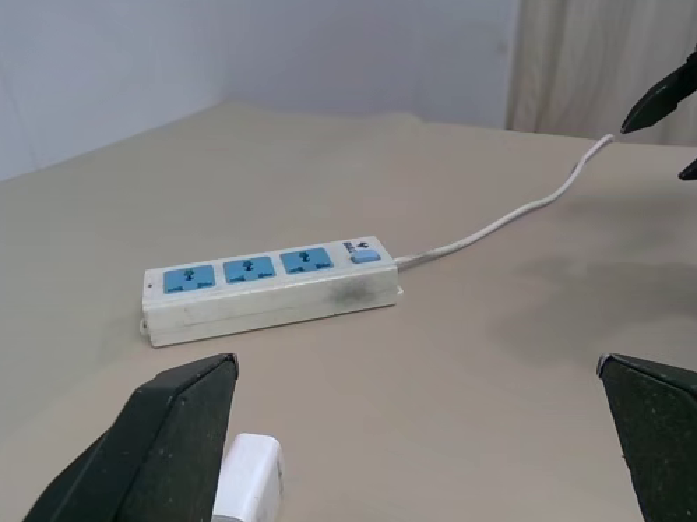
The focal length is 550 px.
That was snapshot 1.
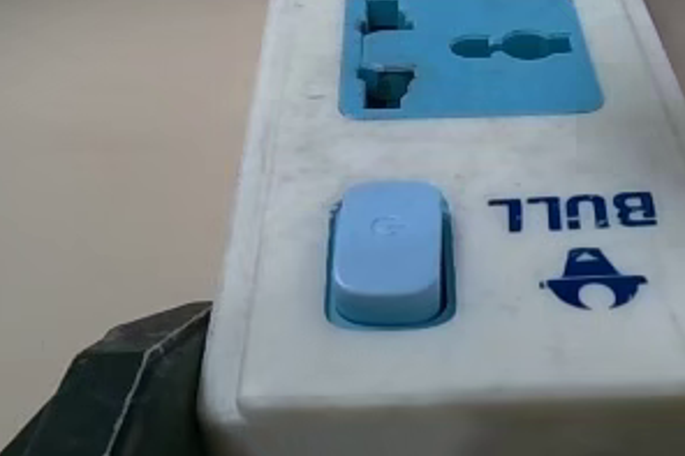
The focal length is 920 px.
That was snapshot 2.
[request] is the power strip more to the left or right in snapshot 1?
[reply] Left
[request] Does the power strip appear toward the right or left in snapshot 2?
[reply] Right
